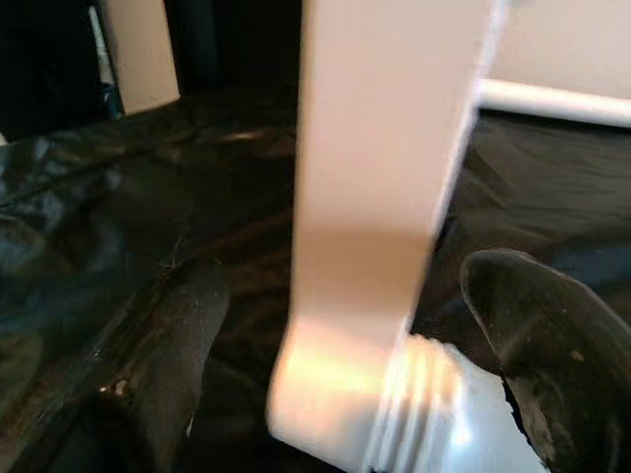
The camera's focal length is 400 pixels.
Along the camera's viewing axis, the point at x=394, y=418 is one hundred three millimetres out.
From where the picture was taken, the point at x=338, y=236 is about ninety-seven millimetres away.
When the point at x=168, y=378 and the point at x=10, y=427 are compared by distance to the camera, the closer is the point at x=168, y=378.
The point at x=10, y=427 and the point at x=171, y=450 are one hundred twenty-three millimetres apart.
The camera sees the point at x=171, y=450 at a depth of sixty-seven millimetres.
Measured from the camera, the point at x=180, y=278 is seventy-nine millimetres away.
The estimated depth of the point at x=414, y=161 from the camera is eighty-six millimetres.
